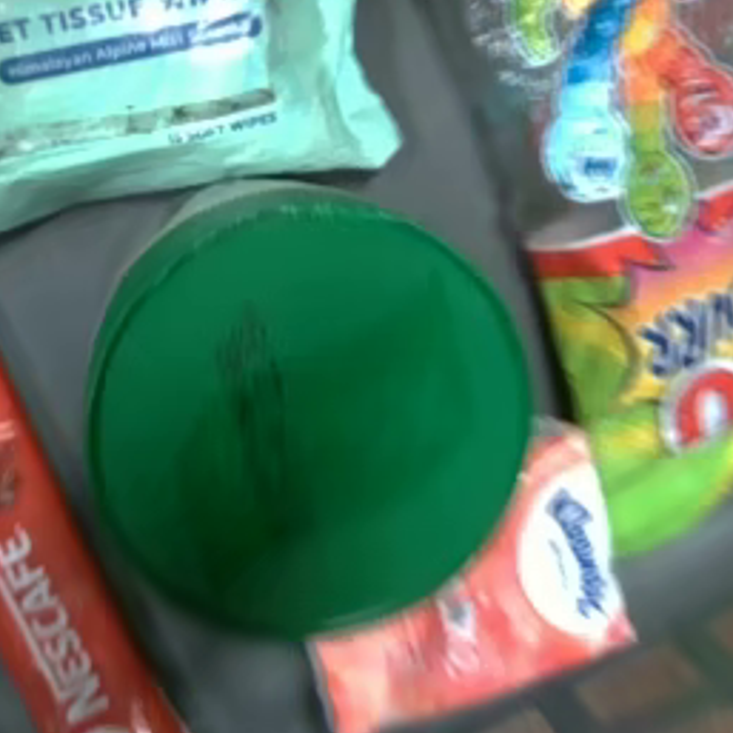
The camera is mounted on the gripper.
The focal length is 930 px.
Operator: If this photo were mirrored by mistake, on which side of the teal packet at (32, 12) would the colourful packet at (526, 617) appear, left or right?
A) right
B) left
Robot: B) left
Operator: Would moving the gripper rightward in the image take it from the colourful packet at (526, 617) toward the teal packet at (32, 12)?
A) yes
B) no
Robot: B) no
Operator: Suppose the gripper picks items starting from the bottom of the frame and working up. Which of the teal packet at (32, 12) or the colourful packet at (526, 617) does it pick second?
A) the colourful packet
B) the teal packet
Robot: B) the teal packet
